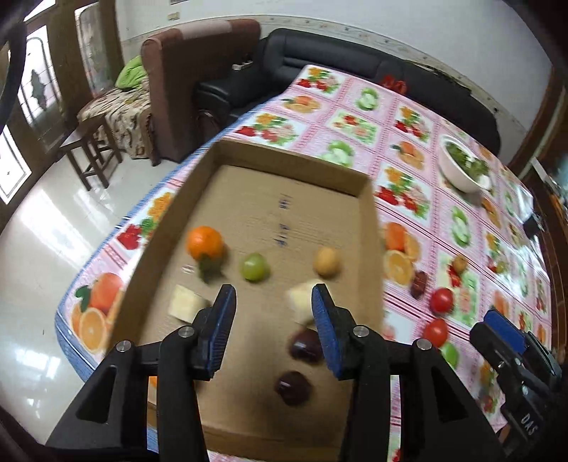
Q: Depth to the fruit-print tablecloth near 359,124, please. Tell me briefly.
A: About 385 mm from the camera.
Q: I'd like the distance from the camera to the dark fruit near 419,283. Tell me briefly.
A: Approximately 200 mm.
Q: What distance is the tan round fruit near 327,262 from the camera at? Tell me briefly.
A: About 197 mm.
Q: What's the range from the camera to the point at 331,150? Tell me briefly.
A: 329 mm or so.
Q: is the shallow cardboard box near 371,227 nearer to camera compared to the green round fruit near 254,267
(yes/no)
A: No
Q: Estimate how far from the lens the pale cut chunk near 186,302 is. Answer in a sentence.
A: It's about 153 mm away.
